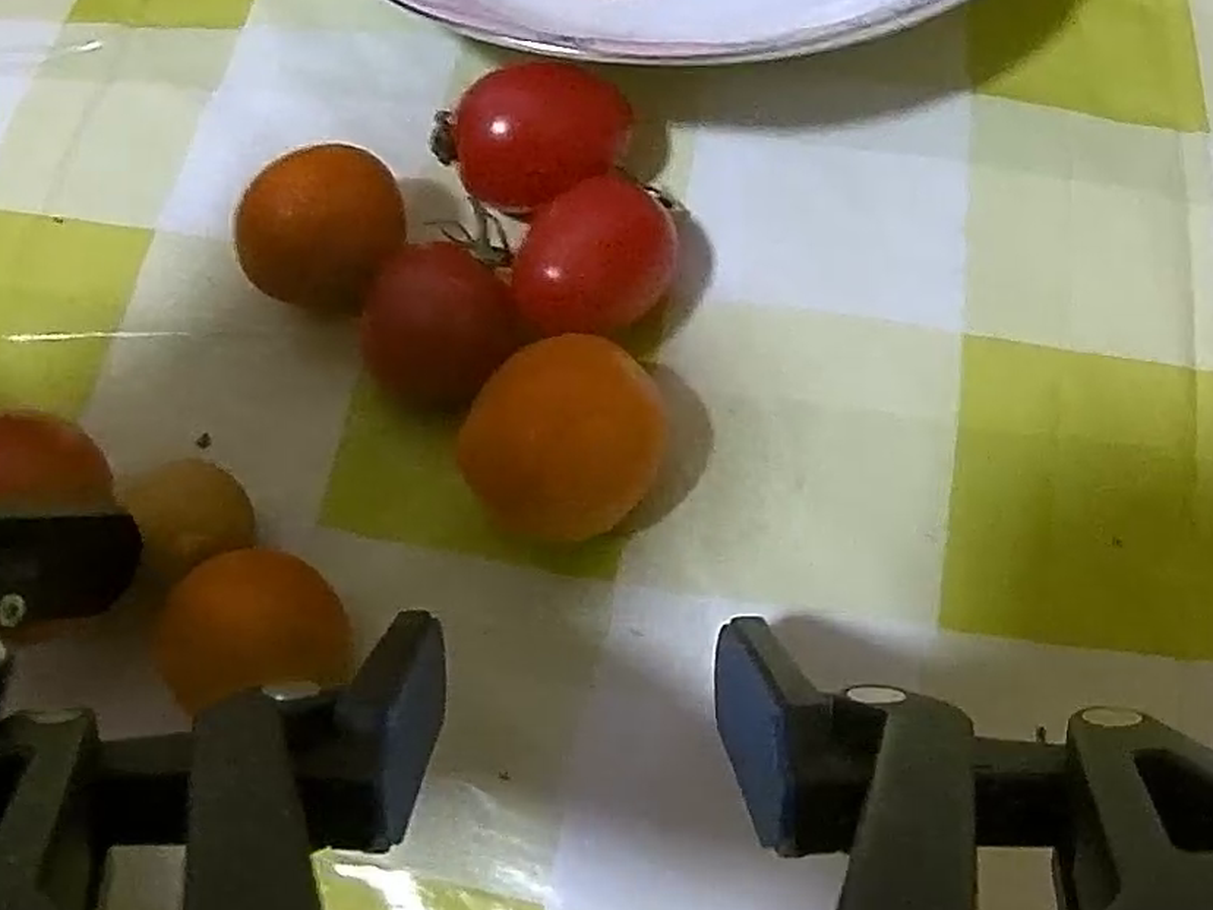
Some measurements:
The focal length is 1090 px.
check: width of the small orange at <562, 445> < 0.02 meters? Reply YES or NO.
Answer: NO
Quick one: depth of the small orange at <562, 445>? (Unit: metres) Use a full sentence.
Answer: The estimated depth of the small orange at <562, 445> from the camera is 0.170 meters.
